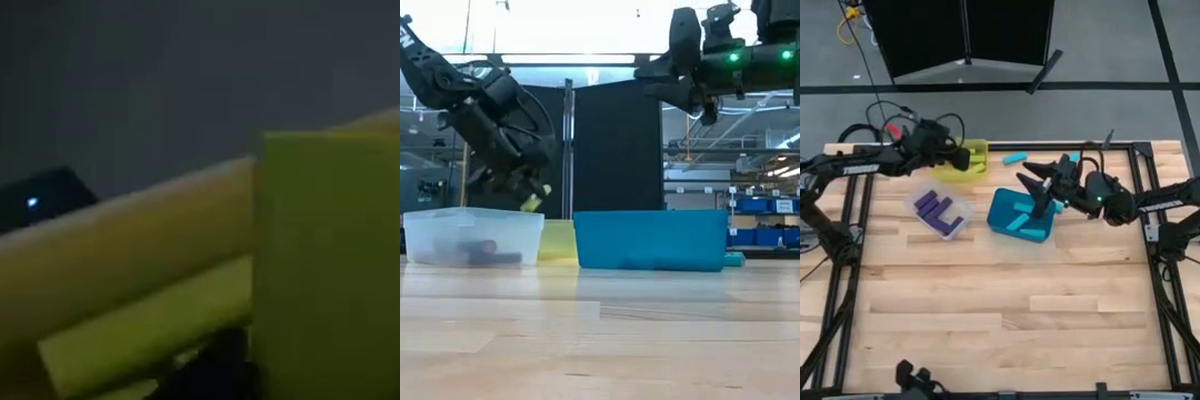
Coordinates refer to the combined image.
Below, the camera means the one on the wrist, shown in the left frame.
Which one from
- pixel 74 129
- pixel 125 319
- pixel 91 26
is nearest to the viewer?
pixel 125 319

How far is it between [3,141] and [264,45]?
0.586m

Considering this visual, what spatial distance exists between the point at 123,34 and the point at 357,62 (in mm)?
509

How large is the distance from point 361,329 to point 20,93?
1297 mm

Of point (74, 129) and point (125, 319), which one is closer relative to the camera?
point (125, 319)

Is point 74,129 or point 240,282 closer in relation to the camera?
point 240,282

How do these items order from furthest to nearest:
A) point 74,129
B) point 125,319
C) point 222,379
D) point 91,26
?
point 91,26 > point 74,129 > point 125,319 > point 222,379

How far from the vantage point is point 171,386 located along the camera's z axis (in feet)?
0.275

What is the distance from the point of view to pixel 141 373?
0.610ft

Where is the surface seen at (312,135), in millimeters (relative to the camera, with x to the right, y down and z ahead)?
(16, -9, 96)

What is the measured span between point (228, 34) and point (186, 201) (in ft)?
4.497

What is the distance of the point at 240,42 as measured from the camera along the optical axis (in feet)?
4.865

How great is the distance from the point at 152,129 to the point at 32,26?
334mm

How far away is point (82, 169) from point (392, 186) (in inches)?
46.53

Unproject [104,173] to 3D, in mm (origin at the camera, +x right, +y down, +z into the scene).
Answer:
(-167, -45, 1253)

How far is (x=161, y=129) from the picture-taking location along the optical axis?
1.328 m

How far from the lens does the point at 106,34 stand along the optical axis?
143.5cm

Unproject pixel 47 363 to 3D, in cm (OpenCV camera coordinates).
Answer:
(-3.8, 4.2, 17.6)

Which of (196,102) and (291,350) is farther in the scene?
(196,102)

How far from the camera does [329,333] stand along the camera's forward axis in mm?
93

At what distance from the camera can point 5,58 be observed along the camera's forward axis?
1365mm

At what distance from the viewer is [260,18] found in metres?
1.533

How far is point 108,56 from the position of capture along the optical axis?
140.8cm
